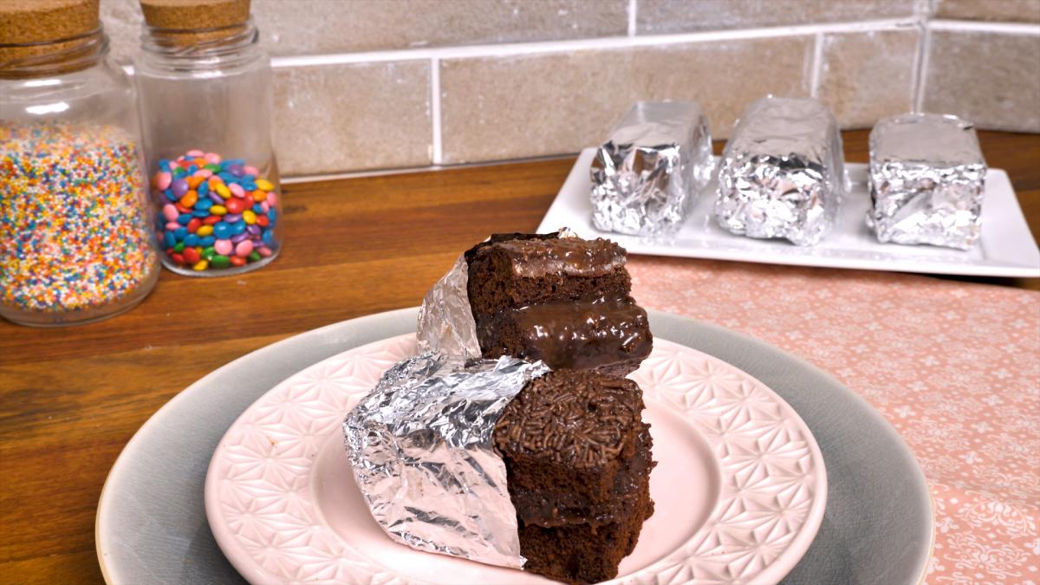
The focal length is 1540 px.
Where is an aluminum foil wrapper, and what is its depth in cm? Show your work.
Location: (438, 454)
Edges: (428, 352), (451, 554)
Size in pixels = √((451 − 428)² + (554 − 352)²) = 203 px
True size ≈ 6.6 cm
Depth = focal length × true size ÷ size in pixels = 1540 × 6.6 ÷ 203 = 50.1 cm
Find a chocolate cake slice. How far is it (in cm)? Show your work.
Location: (557, 302)
Edges: (468, 269), (651, 337)
Size in pixels = √((651 − 468)² + (337 − 269)²) = 195 px
True size ≈ 7.1 cm
Depth = focal length × true size ÷ size in pixels = 1540 × 7.1 ÷ 195 = 56.1 cm
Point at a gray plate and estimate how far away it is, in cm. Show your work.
Location: (202, 414)
Edges: (114, 464), (913, 458)
Size in pixels = √((913 − 114)² + (464 − 458)²) = 799 px
True size ≈ 26.9 cm
Depth = focal length × true size ÷ size in pixels = 1540 × 26.9 ÷ 799 = 51.8 cm
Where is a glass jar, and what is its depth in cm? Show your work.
Location: (209, 146)
Edges: (194, 13), (225, 273)
Size in pixels = √((225 − 194)² + (273 − 13)²) = 262 px
True size ≈ 12.4 cm
Depth = focal length × true size ÷ size in pixels = 1540 × 12.4 ÷ 262 = 72.9 cm
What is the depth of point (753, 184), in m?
0.729
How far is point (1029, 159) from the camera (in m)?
0.889
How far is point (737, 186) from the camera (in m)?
0.734
